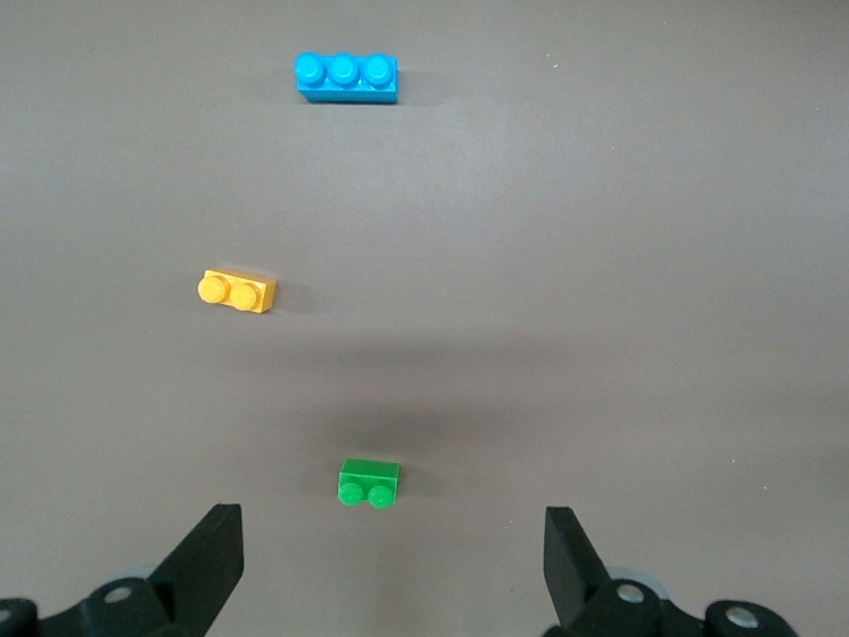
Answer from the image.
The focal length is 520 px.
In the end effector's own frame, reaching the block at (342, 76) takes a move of 69 millimeters to the left, 263 millimeters up and 332 millimeters forward.
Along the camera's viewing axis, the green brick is 554 millimeters out.
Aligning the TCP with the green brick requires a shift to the left.
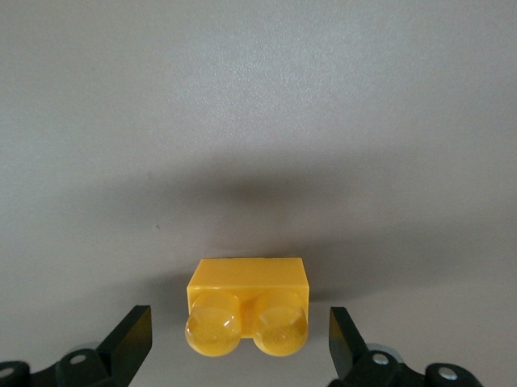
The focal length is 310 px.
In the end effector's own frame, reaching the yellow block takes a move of 0 millimeters to the left, 9 millimeters up and 2 millimeters forward.
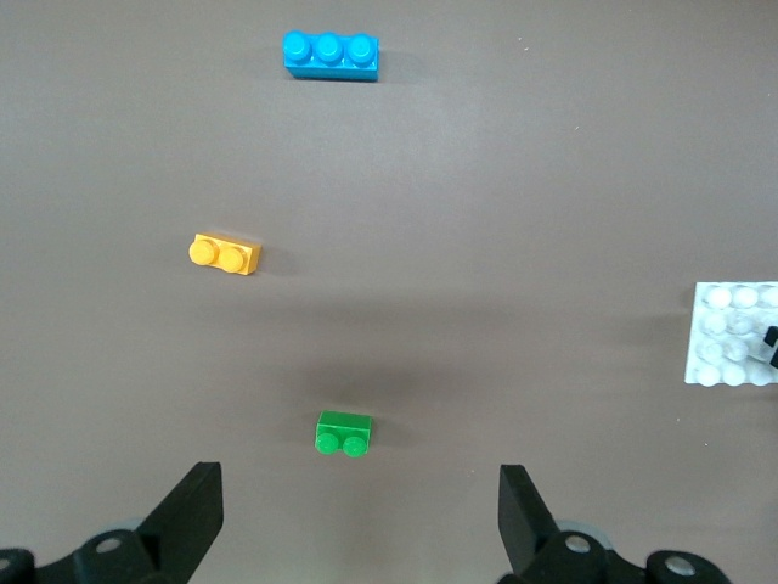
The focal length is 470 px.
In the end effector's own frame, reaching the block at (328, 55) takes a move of 53 millimeters to the left, 273 millimeters up and 322 millimeters forward.
